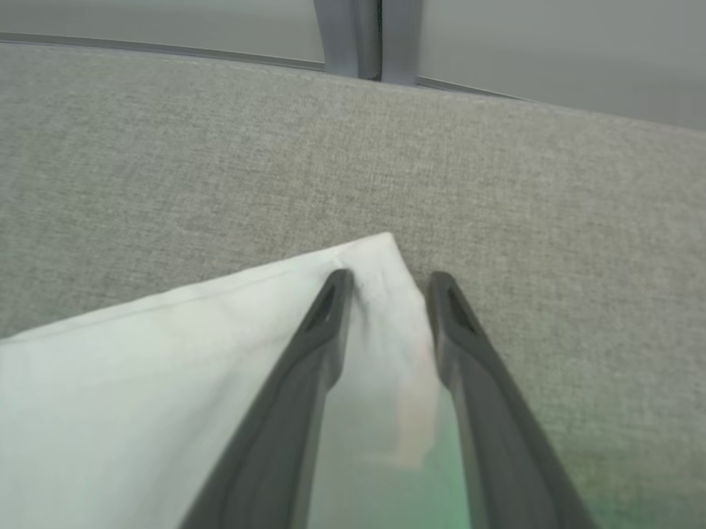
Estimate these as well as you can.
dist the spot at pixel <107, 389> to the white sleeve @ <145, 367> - 1.0 centimeters
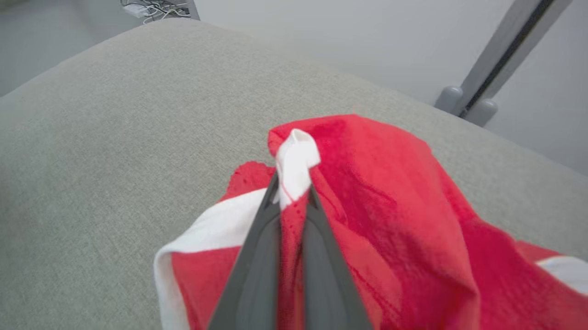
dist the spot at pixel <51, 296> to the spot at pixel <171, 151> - 14.5 centimeters
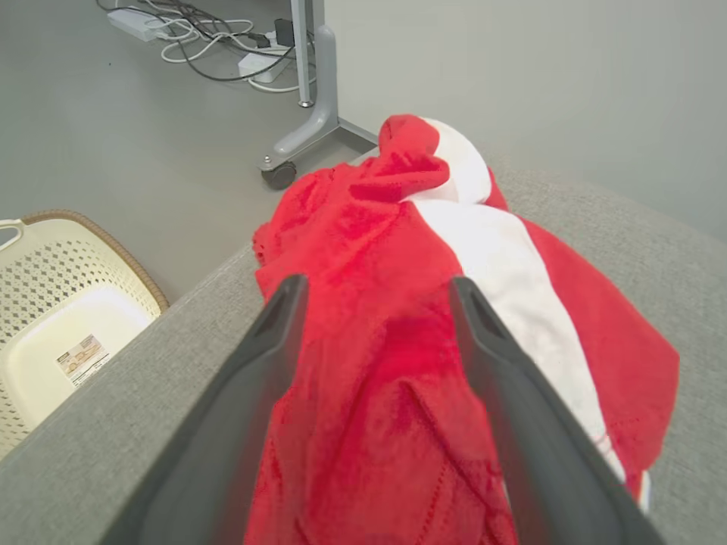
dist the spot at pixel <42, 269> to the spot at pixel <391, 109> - 59.2 centimeters
